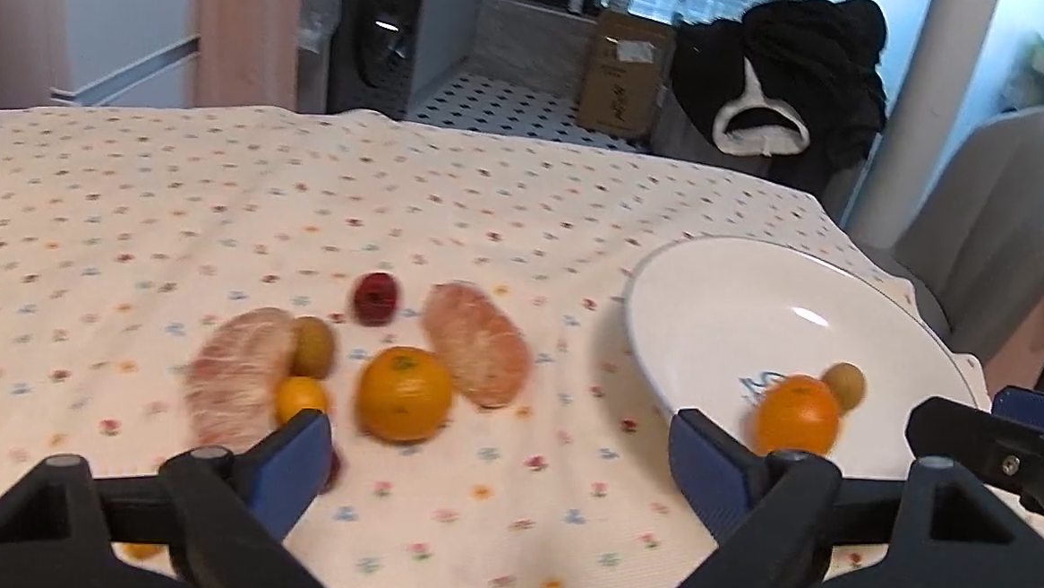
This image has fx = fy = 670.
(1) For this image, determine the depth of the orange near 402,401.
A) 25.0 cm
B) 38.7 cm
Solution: A
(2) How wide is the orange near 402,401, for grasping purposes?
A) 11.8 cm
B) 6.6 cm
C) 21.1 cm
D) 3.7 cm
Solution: D
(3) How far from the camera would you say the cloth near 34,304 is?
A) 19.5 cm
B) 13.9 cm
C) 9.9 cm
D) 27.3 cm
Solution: D
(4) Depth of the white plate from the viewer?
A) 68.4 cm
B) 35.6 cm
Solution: B
